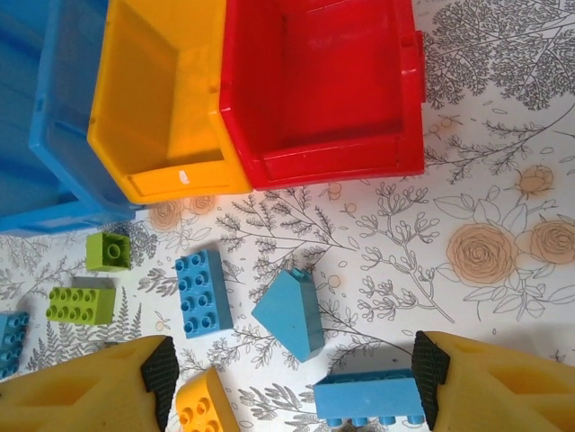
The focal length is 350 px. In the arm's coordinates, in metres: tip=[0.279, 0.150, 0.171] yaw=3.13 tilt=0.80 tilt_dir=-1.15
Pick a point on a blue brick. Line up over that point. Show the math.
Blue brick: at (204, 292)
Spot straight below the gripper: (386, 326)
Error right in the image: about -0.131 m
Error up in the image: about 0.025 m
Image right, in the arm's axes = (cos(yaw), sin(yaw)) = (cos(3.13), sin(3.13)) = (-1.000, 0.012)
Image up, in the arm's axes = (-sin(yaw), cos(yaw)) = (-0.012, -1.000)
Move = error right * image right + error up * image up = -0.131 * (-1.000, 0.012) + 0.025 * (-0.012, -1.000) = (0.131, -0.027) m
Goal = tip + move = (0.279, 0.150) + (0.131, -0.027) = (0.410, 0.123) m
Length of the move = sqrt(0.131^2 + (-0.027)^2) = 0.134 m
Lined up before moving (within 0.02 m)? 0.134 >= 0.02, so no
